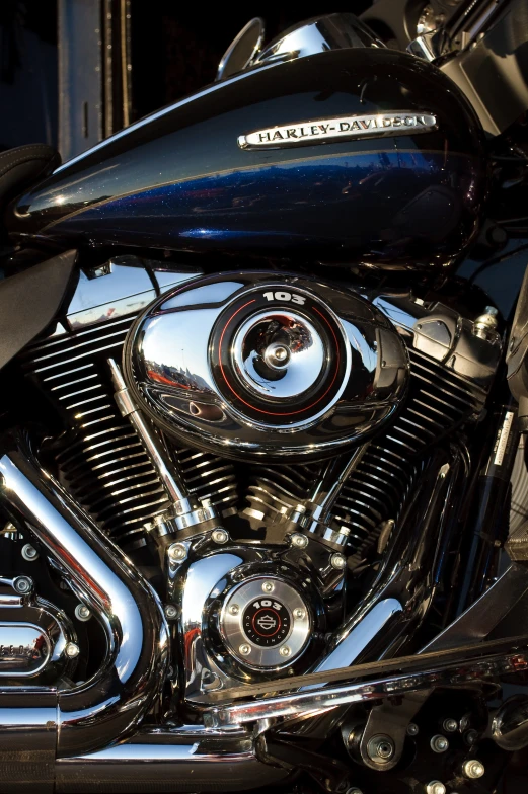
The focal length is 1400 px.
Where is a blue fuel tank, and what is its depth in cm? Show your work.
Pixel: (283, 169)
Endpoints: (11, 210), (481, 149)
Span in the image = sqrt((481 - 11)^2 + (210 - 149)^2) = 474 px
Physical span: about 46.5 cm
Depth = focal length * physical span / span in the image = 1400 * 46.5 / 474 = 137.3 cm
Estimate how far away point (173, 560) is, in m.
1.369
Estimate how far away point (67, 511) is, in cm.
136.4
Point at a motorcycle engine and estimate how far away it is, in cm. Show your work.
Pixel: (254, 444)
Endpoints: (92, 512), (498, 334)
Span in the image = sqrt((498 - 92)^2 + (512 - 334)^2) = 443 px
Physical span: about 43.4 cm
Depth = focal length * physical span / span in the image = 1400 * 43.4 / 443 = 137.2 cm
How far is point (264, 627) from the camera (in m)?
1.354
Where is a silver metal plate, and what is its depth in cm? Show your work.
Pixel: (340, 129)
Endpoints: (238, 141), (435, 118)
Span in the image = sqrt((435 - 238)^2 + (141 - 118)^2) = 198 px
Physical span: about 19.3 cm
Depth = focal length * physical span / span in the image = 1400 * 19.3 / 198 = 136.5 cm
